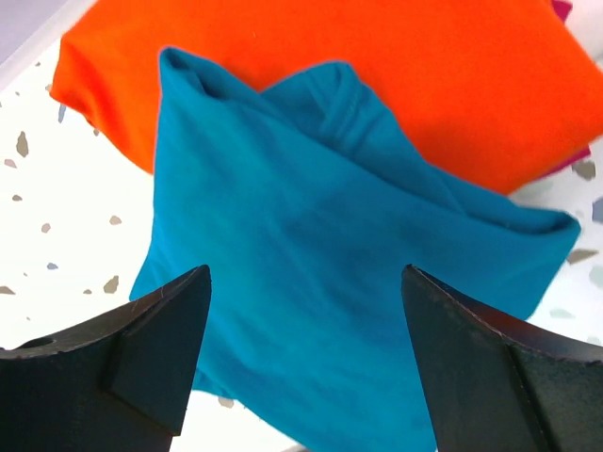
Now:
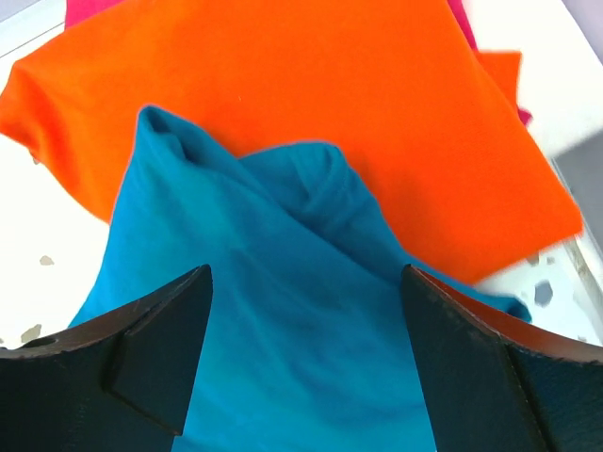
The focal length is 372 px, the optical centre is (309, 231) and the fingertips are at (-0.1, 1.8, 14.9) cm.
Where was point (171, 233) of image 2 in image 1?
[203, 167]
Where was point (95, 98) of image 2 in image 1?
[130, 57]
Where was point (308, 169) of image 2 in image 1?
[322, 90]
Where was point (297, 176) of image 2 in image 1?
[312, 99]
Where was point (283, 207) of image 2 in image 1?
[301, 130]
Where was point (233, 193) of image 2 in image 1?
[250, 119]
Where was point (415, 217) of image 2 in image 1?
[437, 128]
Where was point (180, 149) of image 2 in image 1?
[199, 83]
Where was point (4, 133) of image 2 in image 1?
[63, 103]
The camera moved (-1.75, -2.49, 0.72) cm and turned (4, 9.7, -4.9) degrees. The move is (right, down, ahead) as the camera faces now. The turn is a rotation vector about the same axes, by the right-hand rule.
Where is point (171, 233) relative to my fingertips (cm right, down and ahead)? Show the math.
Match in image 1: (203, 167)
Lens distortion: small
Corrected for the turn = (203, 167) rotated by (-4, -9.7, 4.9) degrees = (138, 178)
Disparity in y = 178 - 233 = -55 px
Pixels from centre = 178 - 231 = -53 px
Depth = (focal length · move down - pixels from centre · move ahead) / disparity = (372 · (-2.49) - (-53) · 0.72) / (-55) = (-926.28 - (-38.16)) / (-55) = -888.12 / (-55) = 16.1 cm
Right of the camera = (x - centre x) · depth / focal length = (171 - 309) · 16.1 / 372 = -6.0 cm
Down from the camera = (y - centre y) · depth / focal length = (233 - 231) · 16.1 / 372 = 0.1 cm
Offset = (right, down, depth) - fingertips = (-6.0, 0.1, 16.1) - (-0.1, 1.8, 14.9) = (-5.9, -1.7, 1.2) cm
Between the fingers? no
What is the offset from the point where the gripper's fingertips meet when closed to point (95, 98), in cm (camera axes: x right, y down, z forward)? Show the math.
Match in image 1: (130, 57)
Lens distortion: small
Corrected for the turn = (130, 57) rotated by (-4, -9.7, 4.9) degrees = (69, 54)
Disparity in y = 54 - 98 = -44 px
Pixels from centre = 54 - 231 = -177 px
Depth = (focal length · move down - pixels from centre · move ahead) / disparity = (372 · (-2.49) - (-177) · 0.72) / (-44) = (-926.28 - (-127.44)) / (-44) = -798.84 / (-44) = 18.2 cm
Right of the camera ≈ -10.6 cm
Down from the camera ≈ -6.6 cm
Offset = (right, down, depth) - fingertips = (-10.6, -6.6, 18.2) - (-0.1, 1.8, 14.9) = (-10.5, -8.4, 3.3) cm
Between the fingers? no
